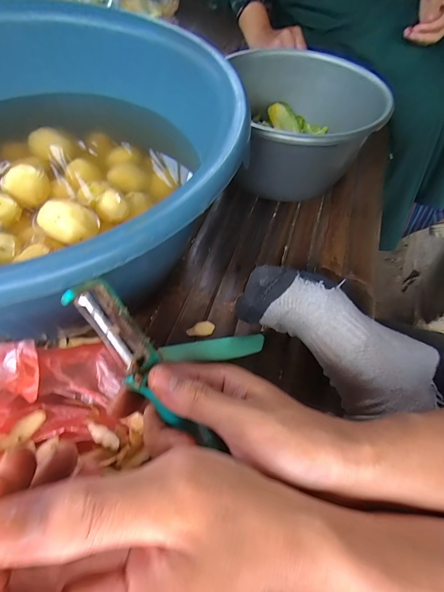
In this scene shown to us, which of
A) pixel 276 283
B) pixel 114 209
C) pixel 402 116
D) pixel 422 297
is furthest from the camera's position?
pixel 422 297

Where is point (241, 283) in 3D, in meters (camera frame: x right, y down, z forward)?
(0.024, -0.015, 0.387)

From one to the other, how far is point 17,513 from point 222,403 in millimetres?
93

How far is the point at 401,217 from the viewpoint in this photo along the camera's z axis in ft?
2.60

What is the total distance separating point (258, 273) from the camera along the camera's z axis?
27.3 cm

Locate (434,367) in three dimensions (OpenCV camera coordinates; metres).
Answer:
(0.195, 0.066, 0.289)

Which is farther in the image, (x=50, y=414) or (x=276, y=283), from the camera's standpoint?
(x=276, y=283)

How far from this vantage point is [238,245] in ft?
1.39

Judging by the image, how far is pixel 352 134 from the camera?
353 mm

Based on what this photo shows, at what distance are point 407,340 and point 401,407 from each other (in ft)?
0.24

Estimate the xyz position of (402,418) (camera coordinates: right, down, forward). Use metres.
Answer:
(0.118, 0.080, 0.206)

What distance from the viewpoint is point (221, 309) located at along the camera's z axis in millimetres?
363

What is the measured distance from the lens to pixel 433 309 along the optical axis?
987 mm

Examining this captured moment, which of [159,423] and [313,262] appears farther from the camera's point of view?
[313,262]

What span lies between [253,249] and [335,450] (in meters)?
0.29

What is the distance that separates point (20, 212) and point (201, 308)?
0.660ft

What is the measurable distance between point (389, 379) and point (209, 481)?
0.21 meters

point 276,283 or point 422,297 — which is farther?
point 422,297

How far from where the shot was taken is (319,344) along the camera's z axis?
28.3cm

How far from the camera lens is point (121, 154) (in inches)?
14.41

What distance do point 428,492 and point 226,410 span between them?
139 mm

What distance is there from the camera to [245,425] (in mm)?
159

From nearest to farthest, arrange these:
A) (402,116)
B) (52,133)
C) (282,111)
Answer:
(52,133) < (282,111) < (402,116)
